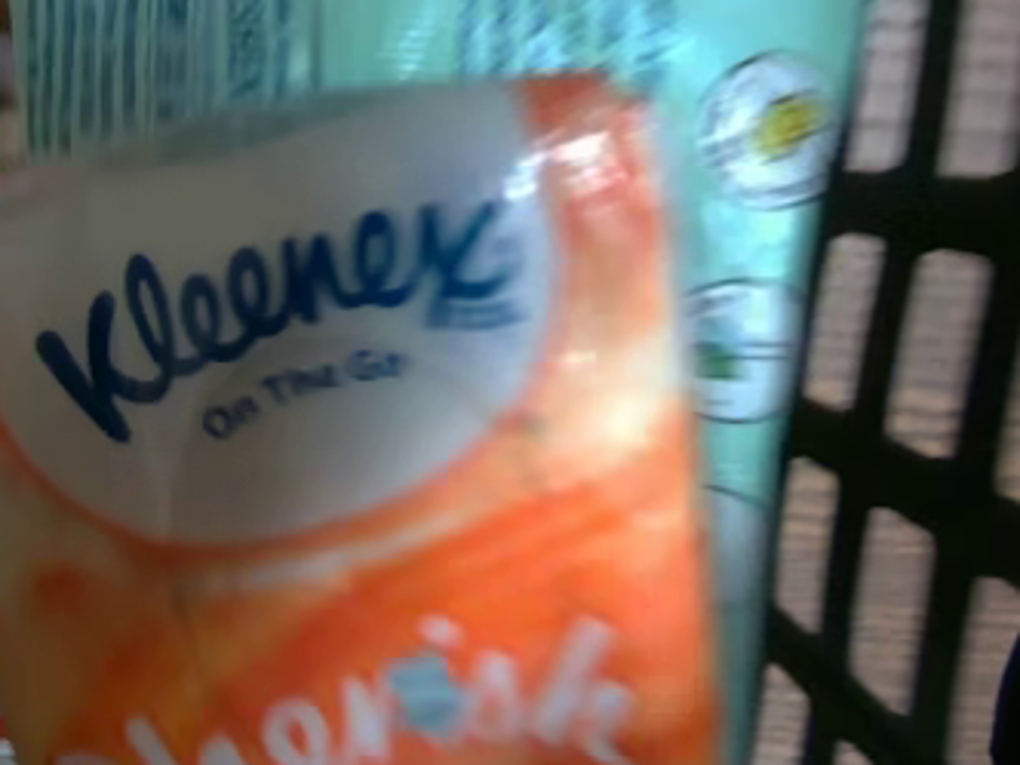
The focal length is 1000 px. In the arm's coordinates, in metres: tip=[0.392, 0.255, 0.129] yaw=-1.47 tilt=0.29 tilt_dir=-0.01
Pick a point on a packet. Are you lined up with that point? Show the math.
Packet: pixel (287, 367)
Going straight down, the gripper lands at: (443, 681)
Gap right in the picture: about -0.010 m
Gap up in the picture: about 0.036 m
Picture right, in the arm's axes = (cos(yaw), sin(yaw)) = (cos(-1.47), sin(-1.47)) = (0.101, -0.995)
Picture up, in the arm's axes = (-sin(yaw), cos(yaw)) = (0.995, 0.101)
Move = gap right * picture right + gap up * picture up = -0.010 * (0.101, -0.995) + 0.036 * (0.995, 0.101) = (0.035, 0.014) m
New position = tip + move = (0.392, 0.255) + (0.035, 0.014) = (0.427, 0.269) m
Length of the move = sqrt(0.035^2 + 0.014^2) = 0.038 m
Lined up (within 0.02 m)? 0.038 >= 0.02, so no
